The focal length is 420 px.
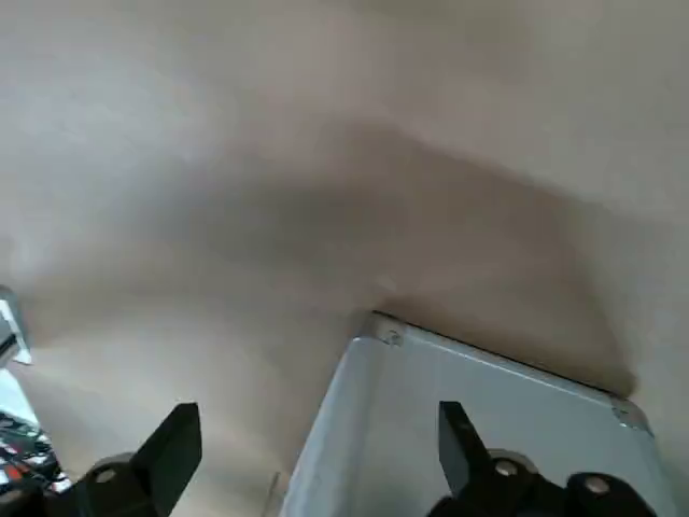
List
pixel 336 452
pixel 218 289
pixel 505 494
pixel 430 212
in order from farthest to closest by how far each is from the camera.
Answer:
pixel 218 289 > pixel 430 212 > pixel 336 452 > pixel 505 494

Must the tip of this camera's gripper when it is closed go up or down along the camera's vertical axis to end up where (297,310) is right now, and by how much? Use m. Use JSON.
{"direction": "up", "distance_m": 0.026}

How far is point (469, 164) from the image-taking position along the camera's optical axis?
6.53 inches

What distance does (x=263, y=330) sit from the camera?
0.845ft

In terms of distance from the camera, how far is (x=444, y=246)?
0.629ft

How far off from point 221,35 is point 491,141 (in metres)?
0.111

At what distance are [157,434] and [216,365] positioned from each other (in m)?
0.181

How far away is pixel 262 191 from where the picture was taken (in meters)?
0.196

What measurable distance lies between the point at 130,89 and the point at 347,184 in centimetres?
10.2

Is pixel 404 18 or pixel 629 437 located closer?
pixel 404 18

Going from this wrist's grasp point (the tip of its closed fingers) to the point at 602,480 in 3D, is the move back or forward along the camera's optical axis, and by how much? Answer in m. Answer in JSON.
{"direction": "back", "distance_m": 0.066}

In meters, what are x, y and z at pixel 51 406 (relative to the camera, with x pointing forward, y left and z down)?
(0.403, 0.287, 0.142)

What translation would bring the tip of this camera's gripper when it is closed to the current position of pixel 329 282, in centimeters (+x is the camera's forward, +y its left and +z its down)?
(6.5, 0.0, -4.3)

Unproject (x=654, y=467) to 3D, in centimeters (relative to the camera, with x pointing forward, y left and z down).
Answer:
(19.0, -14.1, 9.5)

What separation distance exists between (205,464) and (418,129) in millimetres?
383

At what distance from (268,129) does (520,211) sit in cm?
11.1

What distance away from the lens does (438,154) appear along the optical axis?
166 mm

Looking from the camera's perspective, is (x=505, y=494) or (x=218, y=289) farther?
(x=218, y=289)

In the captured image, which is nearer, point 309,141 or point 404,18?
point 404,18

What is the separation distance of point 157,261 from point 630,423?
267 mm

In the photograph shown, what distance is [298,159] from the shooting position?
18.2 centimetres

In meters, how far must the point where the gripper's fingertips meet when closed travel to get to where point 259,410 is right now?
0.181

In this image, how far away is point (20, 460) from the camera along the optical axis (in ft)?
1.603

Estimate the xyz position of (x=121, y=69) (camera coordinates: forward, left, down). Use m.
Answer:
(0.175, 0.095, -0.081)

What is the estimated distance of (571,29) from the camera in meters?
0.132

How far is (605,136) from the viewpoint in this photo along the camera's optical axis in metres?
0.149

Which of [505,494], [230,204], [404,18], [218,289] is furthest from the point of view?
[218,289]
